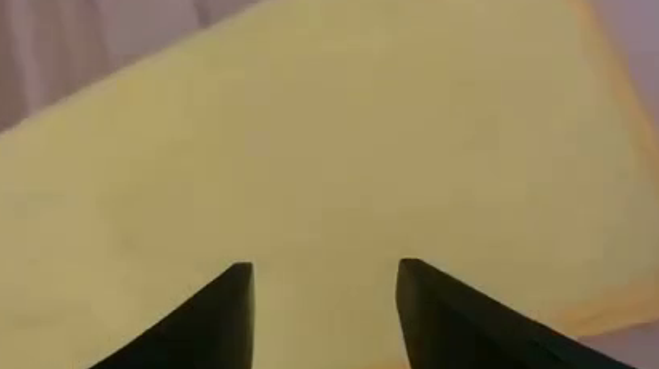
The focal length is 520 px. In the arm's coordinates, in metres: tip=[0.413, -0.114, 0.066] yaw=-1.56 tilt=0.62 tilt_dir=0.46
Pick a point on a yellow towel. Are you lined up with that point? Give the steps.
Yellow towel: pixel (395, 119)
Spot straight below the gripper: (366, 290)
Offset right in the image ~ 0.013 m
Offset up in the image ~ 0.057 m
Image right, in the arm's axes = (cos(yaw), sin(yaw)) = (cos(-1.56), sin(-1.56)) = (0.011, -1.000)
Image up, in the arm's axes = (-sin(yaw), cos(yaw)) = (1.000, 0.011)
Move = offset right * image right + offset up * image up = 0.013 * (0.011, -1.000) + 0.057 * (1.000, 0.011) = (0.057, -0.012) m
Target = tip + move = (0.413, -0.114) + (0.057, -0.012) = (0.470, -0.126) m
Distance to move = sqrt(0.057**2 + (-0.012)**2) = 0.058 m
Lined up (within 0.02 m)? 0.058 >= 0.02, so no
